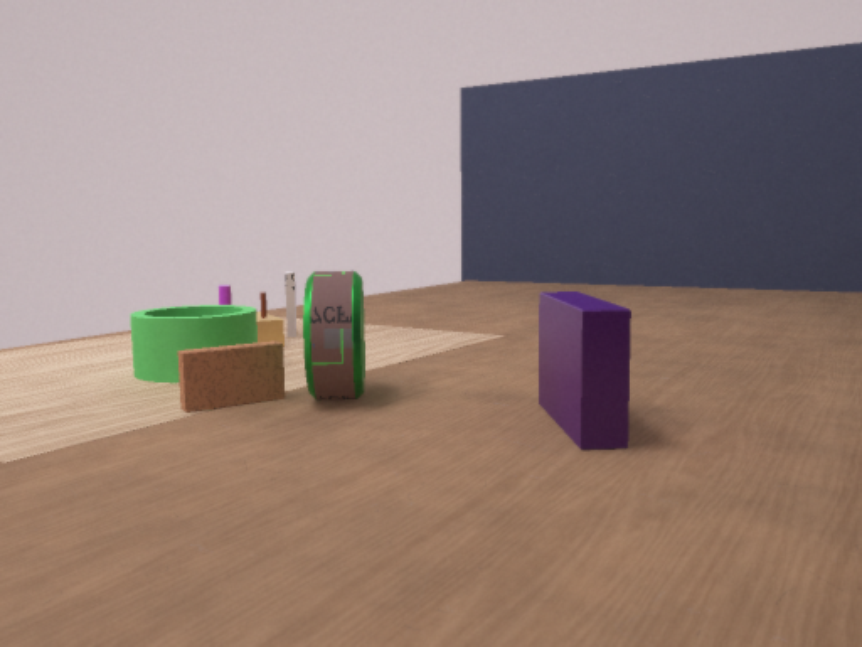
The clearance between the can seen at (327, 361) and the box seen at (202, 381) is 2 cm.
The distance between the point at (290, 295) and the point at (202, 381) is 31 cm.
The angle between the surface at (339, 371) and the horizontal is 66°.
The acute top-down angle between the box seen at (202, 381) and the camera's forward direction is 57°.
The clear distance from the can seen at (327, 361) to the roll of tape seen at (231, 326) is 8 cm.
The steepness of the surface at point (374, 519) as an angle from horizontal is 0°.
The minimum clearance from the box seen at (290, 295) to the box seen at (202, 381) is 28 cm.
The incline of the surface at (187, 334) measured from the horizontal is 90°.
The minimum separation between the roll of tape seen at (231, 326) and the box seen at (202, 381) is 8 cm.
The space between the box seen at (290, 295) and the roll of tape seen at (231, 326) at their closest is 13 cm.
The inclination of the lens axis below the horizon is 7°.
